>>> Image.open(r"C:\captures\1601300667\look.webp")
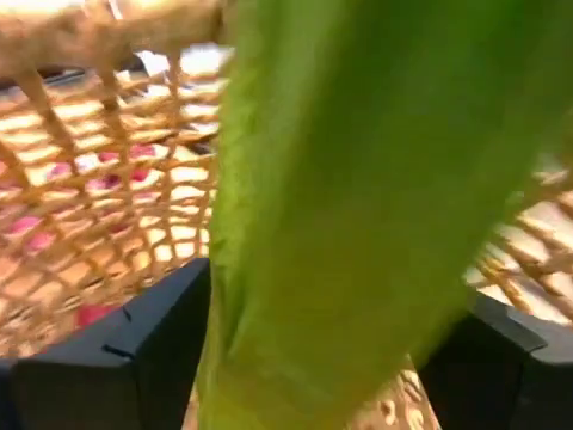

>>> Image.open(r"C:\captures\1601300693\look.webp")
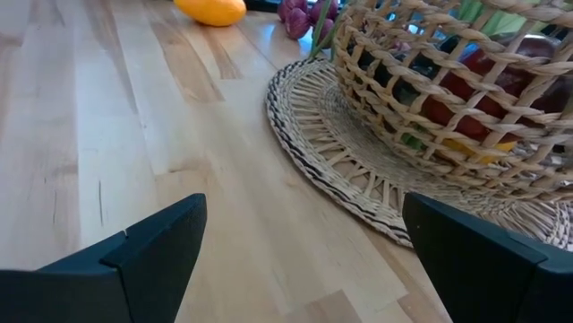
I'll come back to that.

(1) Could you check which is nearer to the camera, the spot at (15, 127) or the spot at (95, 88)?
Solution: the spot at (15, 127)
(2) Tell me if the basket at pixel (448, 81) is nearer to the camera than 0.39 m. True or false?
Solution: true
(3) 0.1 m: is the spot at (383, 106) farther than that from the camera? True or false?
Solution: true
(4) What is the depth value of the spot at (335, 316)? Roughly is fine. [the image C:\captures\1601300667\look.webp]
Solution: approx. 0.08 m
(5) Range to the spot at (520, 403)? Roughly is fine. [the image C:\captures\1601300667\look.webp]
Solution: approx. 0.06 m
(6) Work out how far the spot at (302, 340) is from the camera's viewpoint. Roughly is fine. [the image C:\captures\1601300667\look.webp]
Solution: approx. 0.08 m
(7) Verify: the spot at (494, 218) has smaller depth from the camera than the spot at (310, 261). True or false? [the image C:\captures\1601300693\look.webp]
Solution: false
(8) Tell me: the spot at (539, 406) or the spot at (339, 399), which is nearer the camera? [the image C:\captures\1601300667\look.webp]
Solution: the spot at (539, 406)
